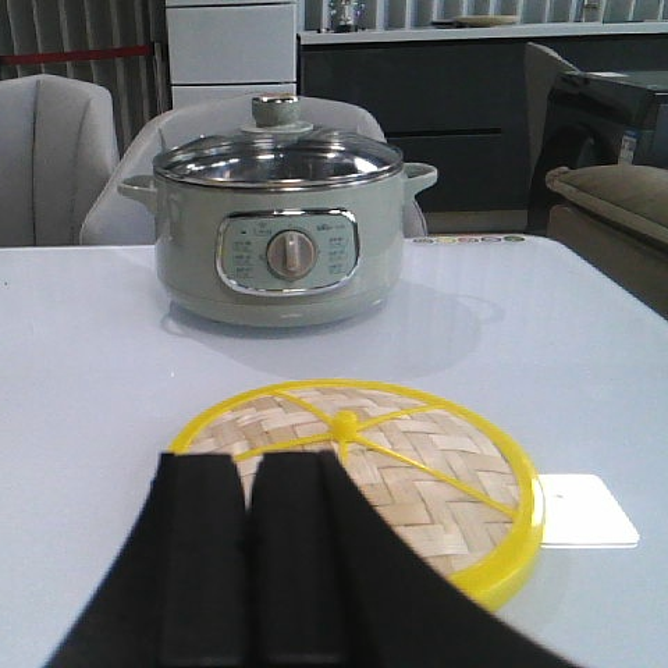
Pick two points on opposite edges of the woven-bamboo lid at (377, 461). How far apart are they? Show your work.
Physical size: about 21.0 cm
Endpoints: (237, 396), (540, 537)
Apparent size = sqrt((540 - 237)^2 + (537 - 396)^2) = 334 px
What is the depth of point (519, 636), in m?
0.07
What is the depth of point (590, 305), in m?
0.67
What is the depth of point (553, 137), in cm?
212.8
